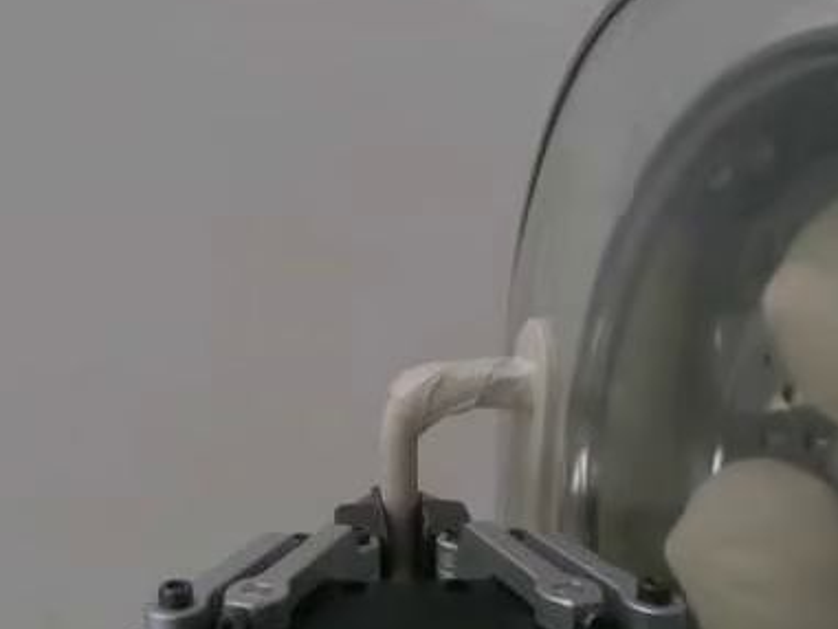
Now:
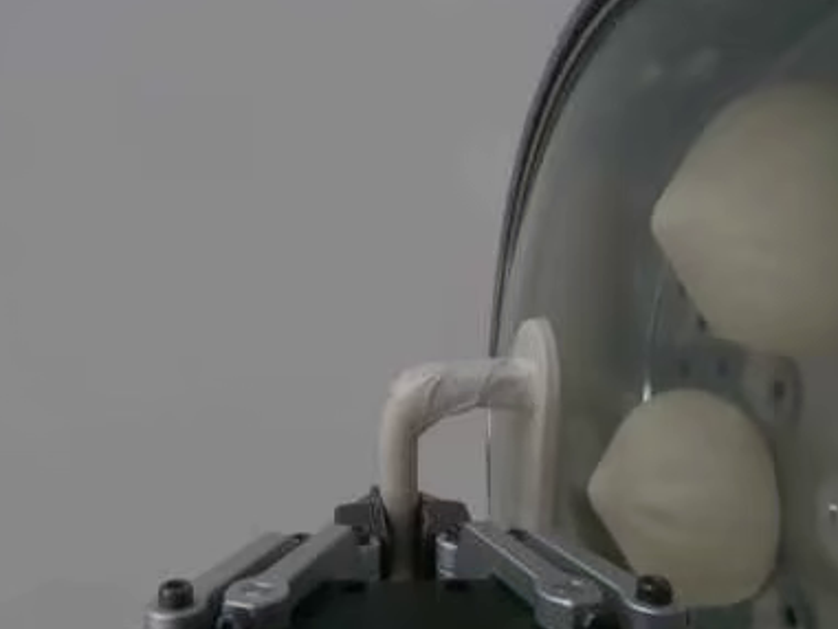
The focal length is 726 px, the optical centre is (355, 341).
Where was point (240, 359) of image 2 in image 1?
[307, 387]
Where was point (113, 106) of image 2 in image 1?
[205, 136]
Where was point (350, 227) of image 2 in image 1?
[423, 267]
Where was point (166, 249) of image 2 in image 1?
[244, 275]
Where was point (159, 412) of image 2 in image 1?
[225, 432]
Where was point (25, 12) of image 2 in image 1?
[131, 42]
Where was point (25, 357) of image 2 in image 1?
[103, 369]
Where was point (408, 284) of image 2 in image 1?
[474, 326]
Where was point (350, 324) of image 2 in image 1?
[416, 361]
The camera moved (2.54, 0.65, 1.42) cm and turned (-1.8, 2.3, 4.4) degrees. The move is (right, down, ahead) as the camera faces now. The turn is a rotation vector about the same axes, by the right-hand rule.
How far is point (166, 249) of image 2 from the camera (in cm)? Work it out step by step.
Match in image 1: (244, 275)
Lens distortion: small
Without the rotation = (244, 275) rotated by (1.8, -2.3, -4.4) degrees = (208, 261)
Shift in x = 208 − 166 = 42 px
Pixels from centre = 208 − 355 = -147 px
Depth = (focal length × move right − pixels from centre × move ahead) ÷ shift = (726 × 2.54 − (-147) × 1.42) ÷ 42 = (1844.04 − (-208.74)) ÷ 42 = 2052.78 ÷ 42 = 48.9 cm
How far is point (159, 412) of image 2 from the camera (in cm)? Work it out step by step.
Match in image 1: (225, 432)
Lens distortion: small
Without the rotation = (225, 432) rotated by (1.8, -2.3, -4.4) degrees = (202, 420)
Shift in x = 202 − 159 = 43 px
Pixels from centre = 202 − 355 = -153 px
Depth = (focal length × move right − pixels from centre × move ahead) ÷ shift = (726 × 2.54 − (-153) × 1.42) ÷ 43 = (1844.04 − (-217.26)) ÷ 43 = 2061.3 ÷ 43 = 47.9 cm
